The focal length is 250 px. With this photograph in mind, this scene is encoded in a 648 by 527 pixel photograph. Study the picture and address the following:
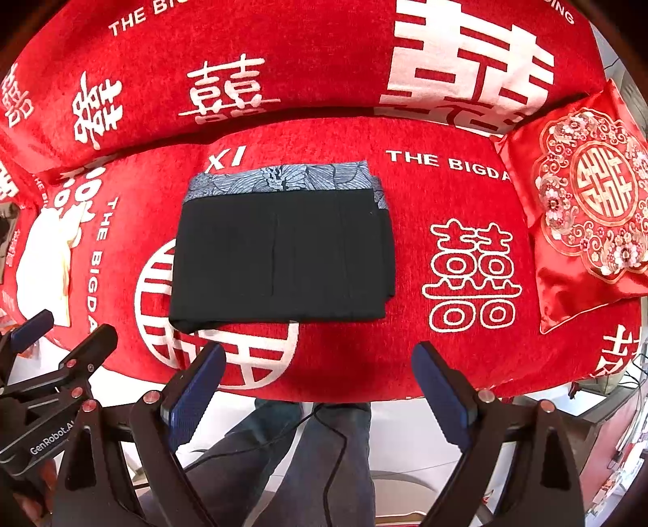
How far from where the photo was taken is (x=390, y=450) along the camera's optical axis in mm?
717

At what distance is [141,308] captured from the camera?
364 millimetres

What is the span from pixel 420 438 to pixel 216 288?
34.70 inches

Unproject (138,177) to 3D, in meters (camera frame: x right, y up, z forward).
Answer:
(-0.404, 0.223, 0.419)

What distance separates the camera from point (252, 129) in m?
0.432

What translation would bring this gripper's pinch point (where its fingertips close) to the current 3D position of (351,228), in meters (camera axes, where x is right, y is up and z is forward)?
(0.038, 0.092, 0.158)

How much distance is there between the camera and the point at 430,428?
0.724 meters

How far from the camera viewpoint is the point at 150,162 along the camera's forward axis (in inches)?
16.86

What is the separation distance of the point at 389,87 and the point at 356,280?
0.355 meters

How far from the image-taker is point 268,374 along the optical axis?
347 millimetres

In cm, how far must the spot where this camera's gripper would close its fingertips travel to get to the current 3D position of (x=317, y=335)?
21.1

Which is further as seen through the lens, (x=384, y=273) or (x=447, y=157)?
(x=447, y=157)

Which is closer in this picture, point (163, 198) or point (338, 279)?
point (338, 279)

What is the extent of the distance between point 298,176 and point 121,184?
46.3cm

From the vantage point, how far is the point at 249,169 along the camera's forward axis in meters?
0.398

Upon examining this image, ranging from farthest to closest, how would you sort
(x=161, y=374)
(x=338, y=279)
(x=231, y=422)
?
(x=231, y=422) → (x=161, y=374) → (x=338, y=279)

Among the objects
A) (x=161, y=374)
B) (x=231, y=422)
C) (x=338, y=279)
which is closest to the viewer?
(x=338, y=279)

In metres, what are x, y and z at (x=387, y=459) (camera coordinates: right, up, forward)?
(0.256, -0.673, 0.710)

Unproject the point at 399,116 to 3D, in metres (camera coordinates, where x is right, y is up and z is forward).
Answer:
(0.169, 0.333, 0.420)

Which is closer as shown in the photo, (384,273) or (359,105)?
(384,273)

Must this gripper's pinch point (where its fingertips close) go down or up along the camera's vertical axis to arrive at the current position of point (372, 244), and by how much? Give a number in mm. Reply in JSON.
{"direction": "up", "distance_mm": 74}

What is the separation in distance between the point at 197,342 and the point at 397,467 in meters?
0.858

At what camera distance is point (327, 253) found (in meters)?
0.284

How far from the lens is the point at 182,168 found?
0.434 meters

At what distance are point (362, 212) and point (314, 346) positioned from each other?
188mm

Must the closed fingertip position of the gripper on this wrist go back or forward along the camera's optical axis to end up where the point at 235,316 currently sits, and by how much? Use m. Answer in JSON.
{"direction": "forward", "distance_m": 0.153}

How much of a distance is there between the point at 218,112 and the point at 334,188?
0.299 meters
